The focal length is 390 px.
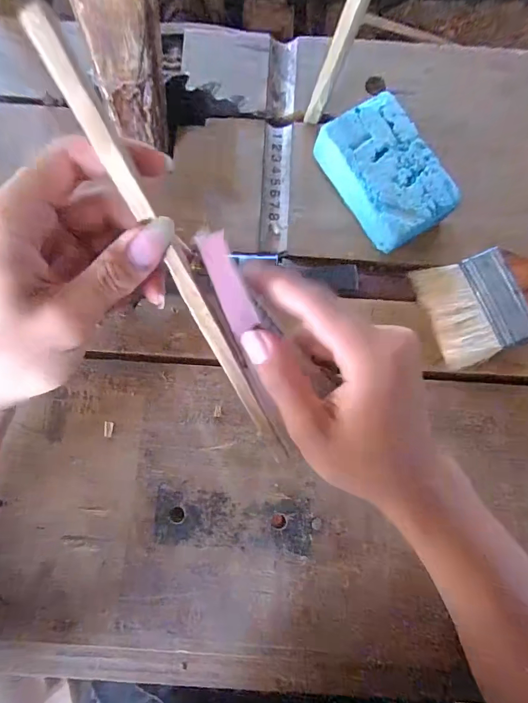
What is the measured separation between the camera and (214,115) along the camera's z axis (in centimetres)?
34.2

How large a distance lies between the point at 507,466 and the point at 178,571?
0.248 m

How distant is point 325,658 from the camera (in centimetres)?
24.2

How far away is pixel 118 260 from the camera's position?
0.591ft

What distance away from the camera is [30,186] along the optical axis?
16.9 cm

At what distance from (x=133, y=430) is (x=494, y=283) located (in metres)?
0.283

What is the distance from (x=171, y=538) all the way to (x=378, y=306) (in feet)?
0.761

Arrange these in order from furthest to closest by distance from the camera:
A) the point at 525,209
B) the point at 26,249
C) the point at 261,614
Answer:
the point at 525,209
the point at 261,614
the point at 26,249

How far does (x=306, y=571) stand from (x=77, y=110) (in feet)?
0.940

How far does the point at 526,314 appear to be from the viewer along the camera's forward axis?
1.010ft

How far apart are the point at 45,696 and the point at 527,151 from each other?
1394mm

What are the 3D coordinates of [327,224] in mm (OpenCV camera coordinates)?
(45, -92, 331)

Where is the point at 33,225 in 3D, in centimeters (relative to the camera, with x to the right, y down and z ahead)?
(-10.2, -5.3, 17.3)

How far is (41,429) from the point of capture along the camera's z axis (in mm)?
260

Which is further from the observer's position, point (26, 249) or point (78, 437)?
point (78, 437)

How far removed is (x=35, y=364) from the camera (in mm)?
174

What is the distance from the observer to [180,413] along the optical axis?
27.8 cm

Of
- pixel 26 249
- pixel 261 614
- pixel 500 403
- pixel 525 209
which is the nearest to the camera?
pixel 26 249

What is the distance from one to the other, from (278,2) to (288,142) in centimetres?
28.6

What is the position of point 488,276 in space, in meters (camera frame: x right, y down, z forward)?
(0.159, -0.048, 0.320)

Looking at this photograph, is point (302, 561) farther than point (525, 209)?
No

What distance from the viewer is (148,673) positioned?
0.782 feet

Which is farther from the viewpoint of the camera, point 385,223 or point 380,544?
point 385,223
